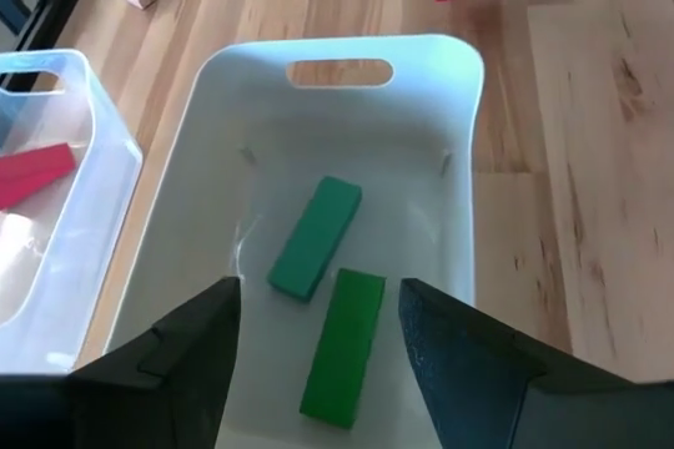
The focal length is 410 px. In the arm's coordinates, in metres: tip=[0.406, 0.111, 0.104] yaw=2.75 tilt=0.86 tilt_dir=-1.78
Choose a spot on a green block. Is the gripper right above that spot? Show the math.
Green block: at (330, 400)
Spot straight below the gripper: (355, 362)
Gap right in the image ~ -0.013 m
Gap up in the image ~ -0.017 m
Image right, in the arm's axes = (cos(yaw), sin(yaw)) = (cos(2.75), sin(2.75)) = (-0.924, 0.382)
Image up, in the arm's axes = (-sin(yaw), cos(yaw)) = (-0.382, -0.924)
Move = gap right * image right + gap up * image up = -0.013 * (-0.924, 0.382) + (-0.017) * (-0.382, -0.924) = (0.019, 0.011) m
Target = tip + move = (0.406, 0.111) + (0.019, 0.011) = (0.425, 0.122) m
Length of the move = sqrt(0.019**2 + 0.011**2) = 0.022 m
Lined up (within 0.02 m)? 0.022 >= 0.02, so no
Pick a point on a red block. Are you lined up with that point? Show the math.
Red block: at (16, 173)
Spot straight below the gripper: (355, 362)
Gap right in the image ~ -0.236 m
Gap up in the image ~ 0.141 m
Image right, in the arm's axes = (cos(yaw), sin(yaw)) = (cos(2.75), sin(2.75)) = (-0.924, 0.382)
Image up, in the arm's axes = (-sin(yaw), cos(yaw)) = (-0.382, -0.924)
Move = gap right * image right + gap up * image up = -0.236 * (-0.924, 0.382) + 0.141 * (-0.382, -0.924) = (0.164, -0.220) m
Target = tip + move = (0.406, 0.111) + (0.164, -0.220) = (0.570, -0.109) m
Length of the move = sqrt(0.164**2 + (-0.220)**2) = 0.274 m
Lined up (within 0.02 m)? 0.274 >= 0.02, so no
